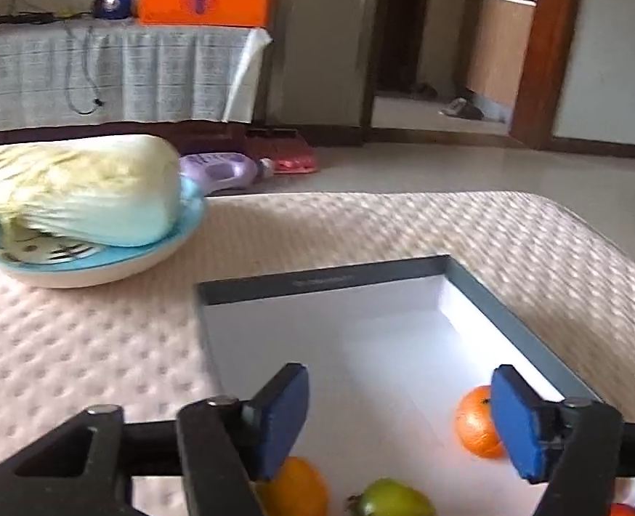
**depth of the point at (73, 17)
I need it in cm. Format: JSON**
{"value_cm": 159.8}

**Looking at this photo, would you say the point at (575, 339) is nearer to the camera than the point at (408, 228)? Format: JSON**
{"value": true}

**Figure out whether the point at (236, 299) or the point at (417, 68) is nearer the camera. Format: JSON**
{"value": "point at (236, 299)"}

**Estimate how far from the lens the point at (197, 194) is. I need it in cm. Format: JSON**
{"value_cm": 44.6}

**Tell me the distance between the camera and the point at (423, 21). I need it in cm. Format: JSON**
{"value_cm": 323.5}

**Let me check the distance from the point at (575, 339) to the point at (408, 228). I need it in cm. Format: JSON**
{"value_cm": 19.5}

